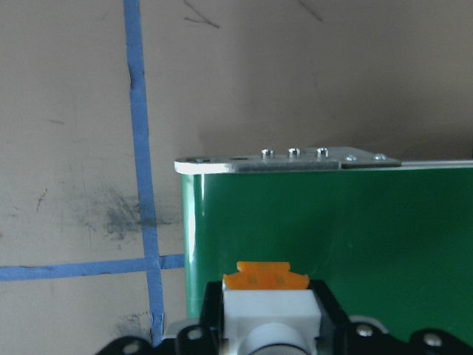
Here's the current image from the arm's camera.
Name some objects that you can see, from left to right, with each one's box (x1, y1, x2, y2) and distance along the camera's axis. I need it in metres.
blue tape: [0, 259, 147, 281]; 0.245 m
blue tape: [123, 0, 163, 346]; 0.227 m
blue tape: [160, 254, 184, 270]; 0.249 m

